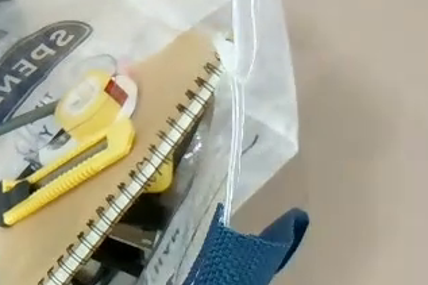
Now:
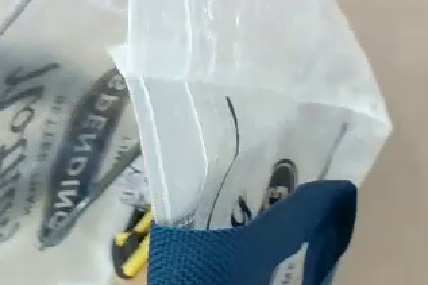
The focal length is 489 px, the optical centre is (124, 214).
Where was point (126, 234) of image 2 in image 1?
[14, 182]
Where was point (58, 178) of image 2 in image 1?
out of view
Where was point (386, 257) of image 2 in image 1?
hidden
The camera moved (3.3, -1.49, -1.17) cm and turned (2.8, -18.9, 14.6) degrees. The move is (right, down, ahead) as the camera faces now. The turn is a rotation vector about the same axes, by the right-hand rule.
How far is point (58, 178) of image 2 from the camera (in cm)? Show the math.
Match in image 1: out of view, so can't triangulate
Estimated depth ≈ 31.9 cm
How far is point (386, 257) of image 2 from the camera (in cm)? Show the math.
Match in image 1: hidden, so can't triangulate
Estimated depth ≈ 33.4 cm
